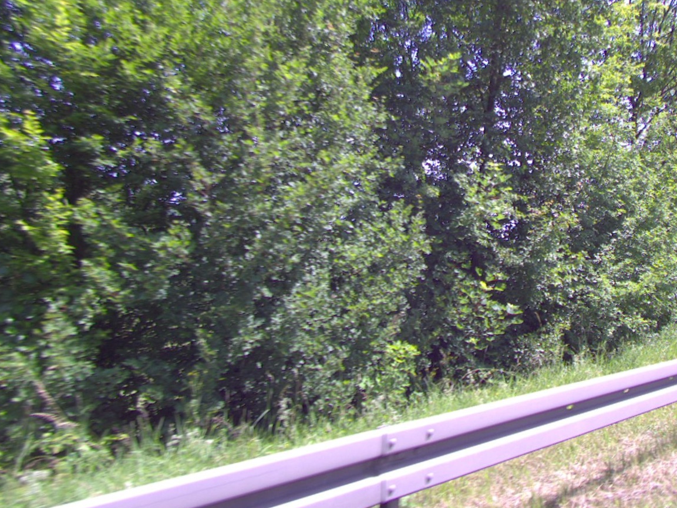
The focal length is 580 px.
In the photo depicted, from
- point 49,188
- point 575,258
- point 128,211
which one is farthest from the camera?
point 575,258

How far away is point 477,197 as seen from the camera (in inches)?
271

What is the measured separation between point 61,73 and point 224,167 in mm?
1380

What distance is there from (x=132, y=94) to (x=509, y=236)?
18.6 feet

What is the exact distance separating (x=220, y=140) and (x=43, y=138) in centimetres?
130

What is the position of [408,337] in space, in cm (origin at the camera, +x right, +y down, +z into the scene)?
(87, 98, 709)

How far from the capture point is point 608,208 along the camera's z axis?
996 cm

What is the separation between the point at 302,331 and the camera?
5394 mm

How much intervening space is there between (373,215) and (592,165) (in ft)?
13.0

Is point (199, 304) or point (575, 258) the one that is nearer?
point (199, 304)

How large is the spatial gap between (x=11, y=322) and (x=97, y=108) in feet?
5.88

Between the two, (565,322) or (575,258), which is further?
(575,258)

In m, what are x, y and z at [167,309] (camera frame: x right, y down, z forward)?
(-1.43, 0.45, 5.14)

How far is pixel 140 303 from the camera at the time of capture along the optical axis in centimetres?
503

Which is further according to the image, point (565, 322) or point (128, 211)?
point (565, 322)

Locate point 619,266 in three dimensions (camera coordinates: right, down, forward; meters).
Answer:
(4.96, 0.21, 9.79)

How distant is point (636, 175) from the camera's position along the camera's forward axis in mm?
9255

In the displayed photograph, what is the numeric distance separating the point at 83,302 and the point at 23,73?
209cm

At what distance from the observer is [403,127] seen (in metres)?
8.26

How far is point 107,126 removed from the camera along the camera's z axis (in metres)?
5.72

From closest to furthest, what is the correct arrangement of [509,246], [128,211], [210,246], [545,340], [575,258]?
[210,246] → [128,211] → [545,340] → [509,246] → [575,258]

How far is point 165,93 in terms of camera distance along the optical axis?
201 inches

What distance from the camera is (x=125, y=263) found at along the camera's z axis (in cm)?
484
